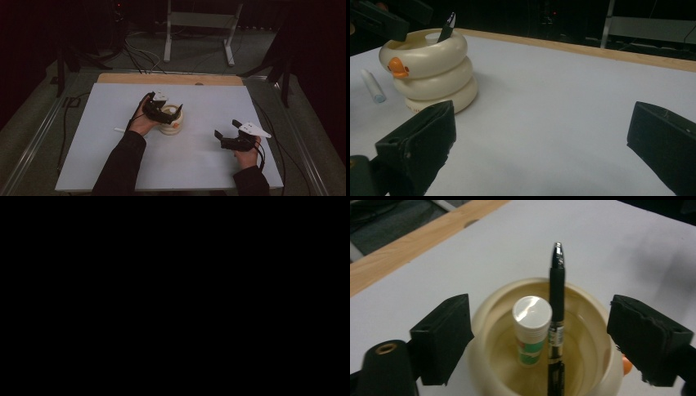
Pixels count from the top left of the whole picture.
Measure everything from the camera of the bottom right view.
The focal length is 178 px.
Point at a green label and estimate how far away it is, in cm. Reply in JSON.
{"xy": [533, 347], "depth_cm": 13.2}
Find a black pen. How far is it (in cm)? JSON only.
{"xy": [557, 306], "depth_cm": 12.4}
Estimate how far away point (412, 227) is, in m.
1.370
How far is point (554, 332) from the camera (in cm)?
13.1
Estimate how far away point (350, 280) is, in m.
0.280
